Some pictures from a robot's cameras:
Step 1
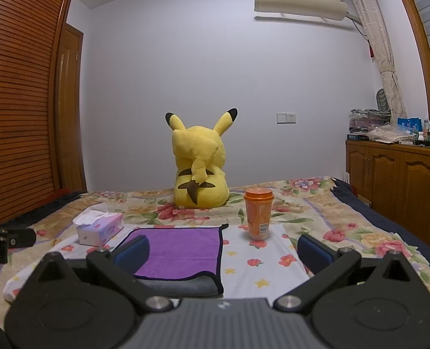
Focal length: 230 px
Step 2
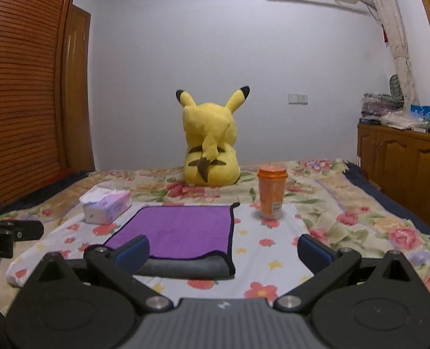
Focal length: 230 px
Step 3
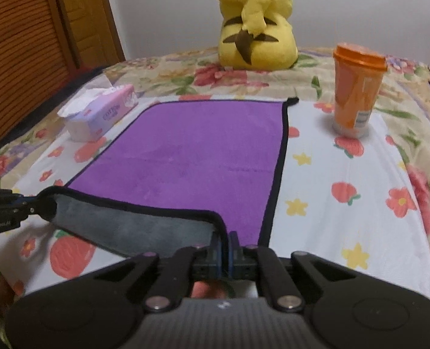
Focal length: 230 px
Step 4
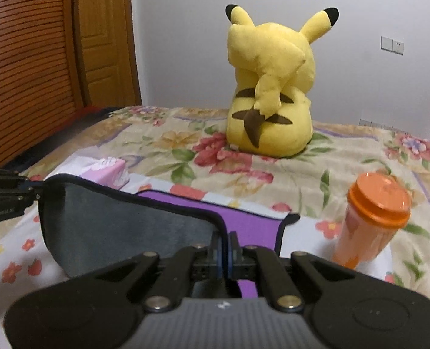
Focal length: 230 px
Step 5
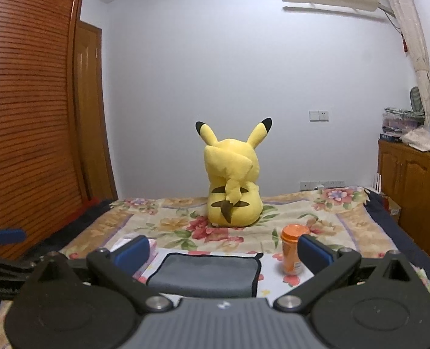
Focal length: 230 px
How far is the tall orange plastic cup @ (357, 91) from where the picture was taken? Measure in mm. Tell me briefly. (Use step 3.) Maybe 241mm.
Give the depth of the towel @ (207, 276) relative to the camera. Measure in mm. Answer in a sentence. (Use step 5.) Its depth is about 573mm.
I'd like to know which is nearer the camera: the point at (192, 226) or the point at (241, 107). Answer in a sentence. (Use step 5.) Pretty sure it's the point at (192, 226).
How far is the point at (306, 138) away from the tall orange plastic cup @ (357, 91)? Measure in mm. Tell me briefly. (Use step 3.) About 103mm.
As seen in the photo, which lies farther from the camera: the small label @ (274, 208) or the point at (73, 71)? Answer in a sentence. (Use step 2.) The point at (73, 71) is further.
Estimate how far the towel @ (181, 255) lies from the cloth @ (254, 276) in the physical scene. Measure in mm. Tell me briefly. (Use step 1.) Around 191mm, point to point.
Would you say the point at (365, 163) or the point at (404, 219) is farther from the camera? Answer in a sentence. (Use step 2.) It's the point at (365, 163).
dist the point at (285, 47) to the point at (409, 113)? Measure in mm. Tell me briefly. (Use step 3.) 377mm or so.
